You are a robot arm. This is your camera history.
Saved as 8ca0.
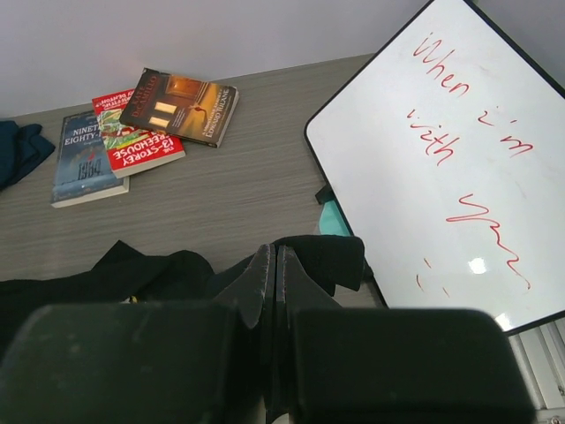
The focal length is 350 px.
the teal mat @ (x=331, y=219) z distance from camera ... 55.1cm
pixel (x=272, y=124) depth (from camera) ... 65.5cm
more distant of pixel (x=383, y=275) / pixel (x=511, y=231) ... pixel (x=383, y=275)
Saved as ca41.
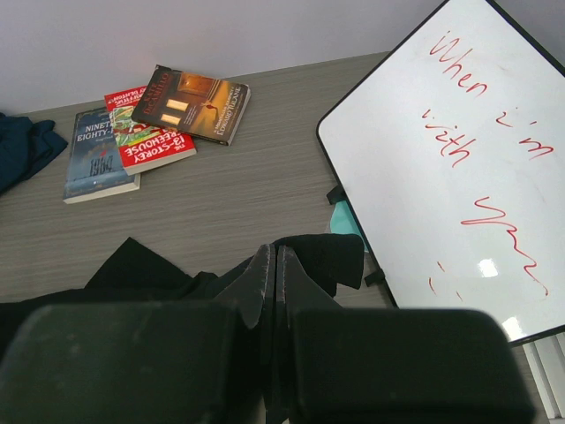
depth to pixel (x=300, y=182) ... 59.0cm
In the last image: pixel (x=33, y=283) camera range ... 58.2cm
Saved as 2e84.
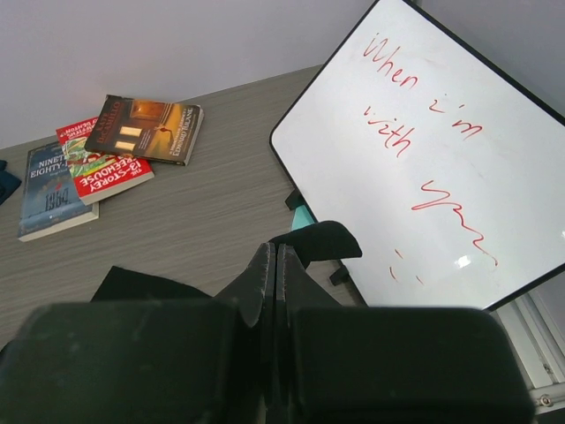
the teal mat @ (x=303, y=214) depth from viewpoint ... 55.8cm
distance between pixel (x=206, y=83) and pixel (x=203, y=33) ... 10.9cm
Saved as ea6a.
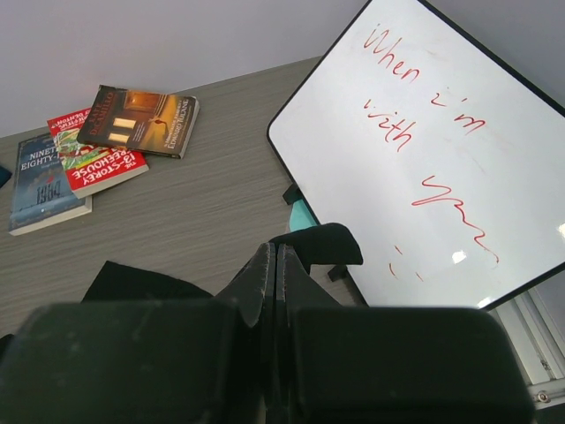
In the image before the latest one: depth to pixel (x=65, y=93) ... 66.2cm
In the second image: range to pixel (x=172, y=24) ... 60.8cm
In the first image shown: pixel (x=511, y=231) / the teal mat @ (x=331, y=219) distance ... 24.8cm
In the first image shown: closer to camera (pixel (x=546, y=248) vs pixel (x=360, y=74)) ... pixel (x=546, y=248)
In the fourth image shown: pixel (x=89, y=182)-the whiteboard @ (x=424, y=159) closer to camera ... the whiteboard @ (x=424, y=159)
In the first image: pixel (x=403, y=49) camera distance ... 49.0cm
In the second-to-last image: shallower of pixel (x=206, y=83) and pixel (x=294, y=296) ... pixel (x=294, y=296)
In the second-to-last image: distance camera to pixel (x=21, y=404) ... 2.9cm
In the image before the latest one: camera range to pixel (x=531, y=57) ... 41.3cm
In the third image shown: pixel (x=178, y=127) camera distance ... 66.5cm
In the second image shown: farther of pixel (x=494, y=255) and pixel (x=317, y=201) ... pixel (x=317, y=201)
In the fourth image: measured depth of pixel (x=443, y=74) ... 40.7cm
